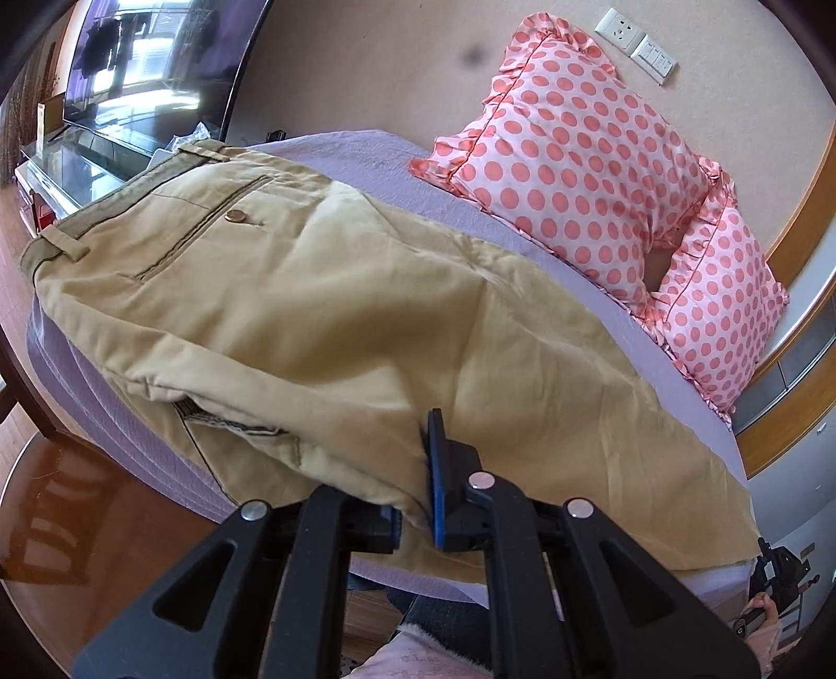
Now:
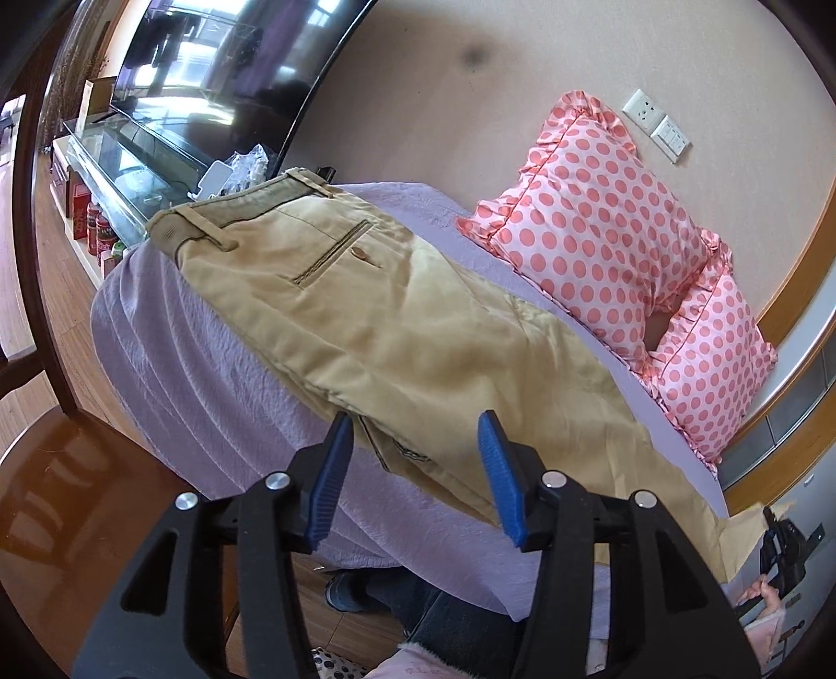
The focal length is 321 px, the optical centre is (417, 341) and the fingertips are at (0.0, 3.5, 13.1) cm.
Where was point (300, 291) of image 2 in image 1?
[139, 286]
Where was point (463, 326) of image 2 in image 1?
[369, 278]
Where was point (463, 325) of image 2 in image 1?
[368, 276]
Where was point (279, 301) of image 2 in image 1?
[111, 304]
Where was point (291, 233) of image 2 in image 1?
[157, 217]
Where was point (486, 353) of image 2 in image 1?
[401, 309]
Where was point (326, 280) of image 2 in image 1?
[180, 262]
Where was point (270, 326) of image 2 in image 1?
[91, 330]
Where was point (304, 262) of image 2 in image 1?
[161, 248]
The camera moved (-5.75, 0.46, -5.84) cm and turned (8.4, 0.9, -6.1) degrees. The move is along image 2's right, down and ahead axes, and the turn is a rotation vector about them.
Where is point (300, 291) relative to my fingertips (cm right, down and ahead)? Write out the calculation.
Match in image 1: (139, 286)
Lens distortion: too large to triangulate
Estimated depth ≈ 16.0 cm
Right of the camera ≈ -6.2 cm
Down from the camera ≈ -2.7 cm
Offset = (right, down, depth) − fingertips = (-6.2, -2.7, 16.0) − (0.0, 3.5, 13.1) = (-6.2, -6.2, 2.9) cm
Between the fingers? no
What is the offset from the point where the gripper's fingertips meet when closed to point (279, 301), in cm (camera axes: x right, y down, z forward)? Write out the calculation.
Match in image 1: (111, 304)
Lens distortion: too large to triangulate
Estimated depth ≈ 14.6 cm
Right of the camera ≈ -6.8 cm
Down from the camera ≈ -2.0 cm
Offset = (right, down, depth) − fingertips = (-6.8, -2.0, 14.6) − (0.0, 3.5, 13.1) = (-6.8, -5.5, 1.5) cm
Between the fingers? no
